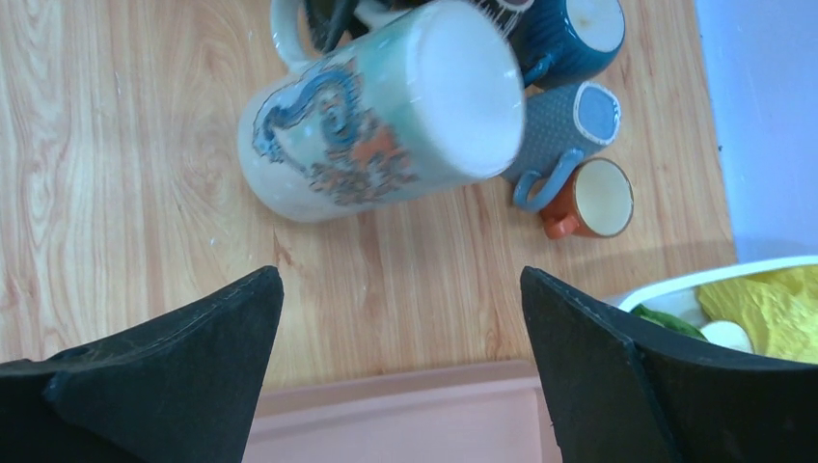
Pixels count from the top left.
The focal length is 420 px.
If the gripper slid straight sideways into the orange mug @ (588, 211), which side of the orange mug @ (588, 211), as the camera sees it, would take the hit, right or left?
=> left
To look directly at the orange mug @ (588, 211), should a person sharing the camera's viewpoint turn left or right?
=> right
